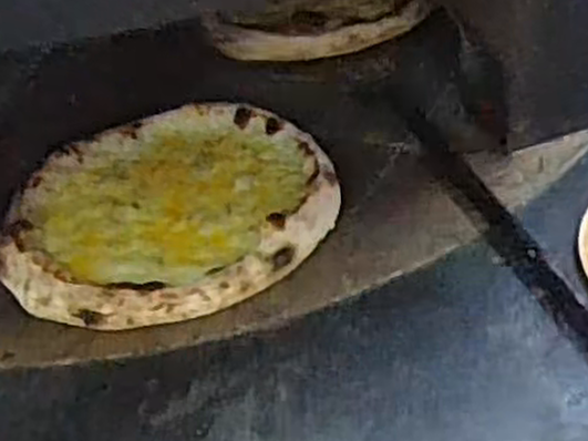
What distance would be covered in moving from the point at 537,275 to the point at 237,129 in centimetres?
33.5

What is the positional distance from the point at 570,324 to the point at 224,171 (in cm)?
33.7

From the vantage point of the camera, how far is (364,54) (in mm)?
962

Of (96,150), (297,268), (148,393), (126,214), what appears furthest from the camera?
(96,150)

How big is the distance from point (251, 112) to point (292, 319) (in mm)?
266

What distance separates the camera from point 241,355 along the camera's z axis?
2.030 feet

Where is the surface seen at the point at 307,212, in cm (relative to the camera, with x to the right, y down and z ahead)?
(1.0, -0.7, 69.2)

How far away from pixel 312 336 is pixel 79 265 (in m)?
0.200

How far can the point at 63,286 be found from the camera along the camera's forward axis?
66.0cm

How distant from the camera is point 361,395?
57.5cm

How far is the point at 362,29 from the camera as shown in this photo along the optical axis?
95.7 cm

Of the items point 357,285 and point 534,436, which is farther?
point 357,285

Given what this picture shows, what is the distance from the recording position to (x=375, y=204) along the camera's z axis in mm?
728

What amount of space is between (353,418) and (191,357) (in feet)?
0.427

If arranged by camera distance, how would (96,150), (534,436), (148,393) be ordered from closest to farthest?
(534,436), (148,393), (96,150)

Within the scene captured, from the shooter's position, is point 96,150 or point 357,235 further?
point 96,150

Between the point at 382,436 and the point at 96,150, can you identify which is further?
the point at 96,150

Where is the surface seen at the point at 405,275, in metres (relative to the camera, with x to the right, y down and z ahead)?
(0.083, 0.041, 0.656)

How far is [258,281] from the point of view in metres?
0.661

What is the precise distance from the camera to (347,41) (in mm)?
955

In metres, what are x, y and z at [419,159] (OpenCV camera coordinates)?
(0.109, -0.054, 0.766)

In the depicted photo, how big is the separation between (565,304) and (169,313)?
27.9cm

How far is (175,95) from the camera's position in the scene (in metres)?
0.916
